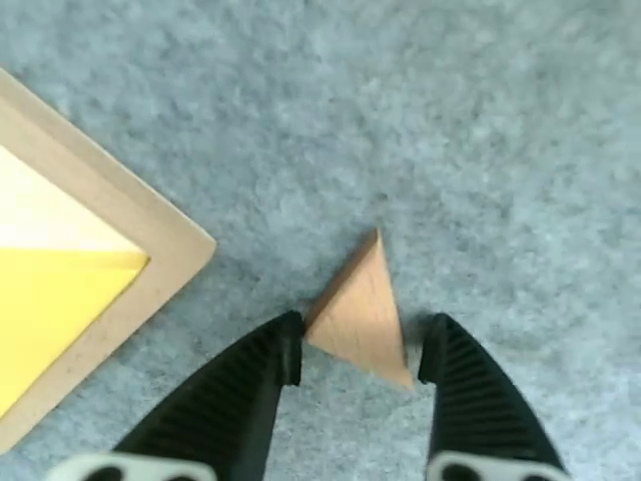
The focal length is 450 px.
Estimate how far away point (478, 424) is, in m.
0.09
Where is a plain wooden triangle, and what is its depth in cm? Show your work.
Position in the image: (363, 313)
Edge pixels: (305, 328), (397, 307)
Span in the image = sqrt((397 - 305)^2 + (328 - 307)^2) = 94 px
Actual span ≈ 2.4 cm
Distance = focal length * actual span / span in the image = 450 * 2.4 / 94 = 11.5 cm
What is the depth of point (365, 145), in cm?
9.5
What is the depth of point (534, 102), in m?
0.09
